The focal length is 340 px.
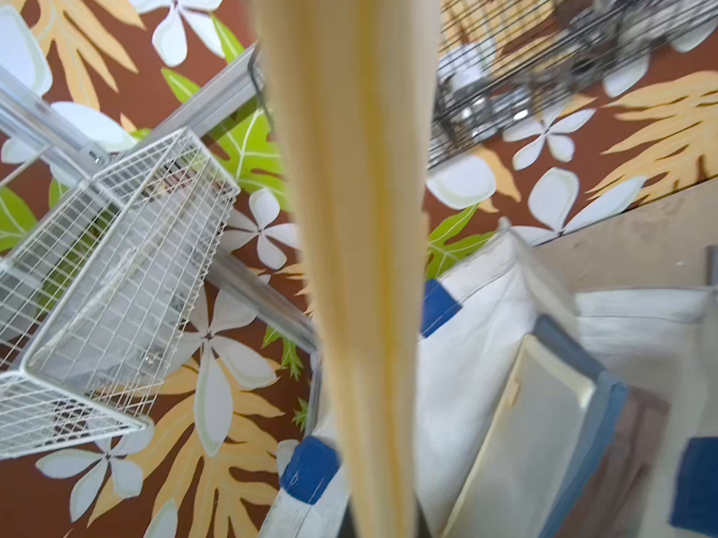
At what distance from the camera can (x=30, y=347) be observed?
19.4cm

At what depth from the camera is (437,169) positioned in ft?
1.427

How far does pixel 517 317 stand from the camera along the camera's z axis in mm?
285

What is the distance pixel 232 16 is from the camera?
329 mm

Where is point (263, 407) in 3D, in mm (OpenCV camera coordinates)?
(-150, 207, 546)

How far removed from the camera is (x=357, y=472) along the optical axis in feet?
0.265

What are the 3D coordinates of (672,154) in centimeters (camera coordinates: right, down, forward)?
(39.5, -13.5, 40.4)

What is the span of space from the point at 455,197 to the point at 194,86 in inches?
13.05

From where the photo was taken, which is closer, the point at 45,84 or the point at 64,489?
the point at 64,489

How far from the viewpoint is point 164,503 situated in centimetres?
38.5

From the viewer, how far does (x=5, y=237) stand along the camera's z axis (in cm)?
35.4

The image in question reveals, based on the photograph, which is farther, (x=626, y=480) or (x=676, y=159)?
(x=676, y=159)

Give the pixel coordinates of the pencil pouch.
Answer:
[359,239]

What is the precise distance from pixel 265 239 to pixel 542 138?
1.313ft

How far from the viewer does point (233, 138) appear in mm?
416

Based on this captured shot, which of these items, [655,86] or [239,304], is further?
[239,304]

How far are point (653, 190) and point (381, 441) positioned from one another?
55.0cm

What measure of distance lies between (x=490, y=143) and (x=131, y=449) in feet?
1.709
